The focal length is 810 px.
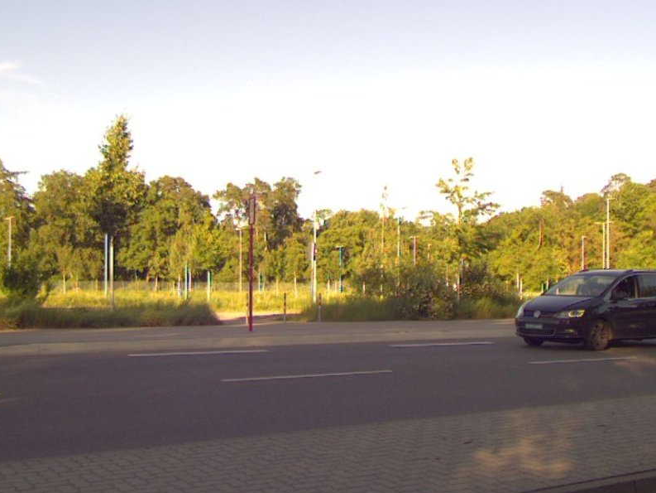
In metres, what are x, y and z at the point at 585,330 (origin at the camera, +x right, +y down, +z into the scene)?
(5.48, 1.74, 17.90)

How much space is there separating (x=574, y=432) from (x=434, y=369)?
4623 millimetres

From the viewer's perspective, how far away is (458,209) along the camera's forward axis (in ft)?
111

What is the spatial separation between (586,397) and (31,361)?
729cm

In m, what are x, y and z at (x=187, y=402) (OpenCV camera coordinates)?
(-1.49, 1.57, 8.45)

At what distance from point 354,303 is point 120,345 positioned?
16276 mm

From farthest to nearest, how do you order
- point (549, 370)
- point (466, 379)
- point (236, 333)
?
point (236, 333), point (549, 370), point (466, 379)

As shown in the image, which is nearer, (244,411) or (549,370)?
(244,411)

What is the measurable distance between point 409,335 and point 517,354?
3568 millimetres

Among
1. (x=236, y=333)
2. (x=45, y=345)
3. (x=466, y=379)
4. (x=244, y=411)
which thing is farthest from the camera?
(x=236, y=333)

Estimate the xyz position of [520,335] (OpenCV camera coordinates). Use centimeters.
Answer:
(424, 189, 1834)

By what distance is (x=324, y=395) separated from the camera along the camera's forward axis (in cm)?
906

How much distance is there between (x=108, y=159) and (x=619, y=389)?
62.1 ft

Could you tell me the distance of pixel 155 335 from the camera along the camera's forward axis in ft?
50.6

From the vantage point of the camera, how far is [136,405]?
8107mm

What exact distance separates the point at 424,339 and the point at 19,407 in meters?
10.0

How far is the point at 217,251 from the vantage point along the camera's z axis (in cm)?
4766

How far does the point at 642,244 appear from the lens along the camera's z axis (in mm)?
71841

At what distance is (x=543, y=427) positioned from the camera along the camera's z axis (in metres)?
6.92

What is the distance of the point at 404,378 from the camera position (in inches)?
413

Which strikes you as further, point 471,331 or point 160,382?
point 471,331

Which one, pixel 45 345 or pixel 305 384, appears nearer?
pixel 305 384

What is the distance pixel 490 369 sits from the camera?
38.8ft
